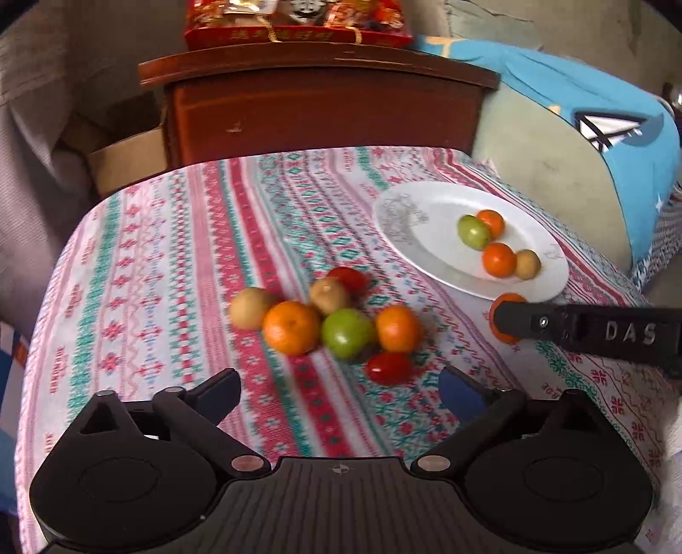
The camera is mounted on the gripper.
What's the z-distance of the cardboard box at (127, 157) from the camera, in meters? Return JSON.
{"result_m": 0.357}
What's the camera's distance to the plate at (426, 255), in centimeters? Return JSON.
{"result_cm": 25.3}
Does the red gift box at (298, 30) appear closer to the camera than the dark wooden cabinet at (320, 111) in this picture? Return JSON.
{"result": false}
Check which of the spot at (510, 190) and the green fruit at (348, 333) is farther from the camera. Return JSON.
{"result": "spot at (510, 190)"}
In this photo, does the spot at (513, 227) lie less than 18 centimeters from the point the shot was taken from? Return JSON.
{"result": false}
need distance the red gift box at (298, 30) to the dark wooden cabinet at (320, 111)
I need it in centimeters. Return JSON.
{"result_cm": 23.9}
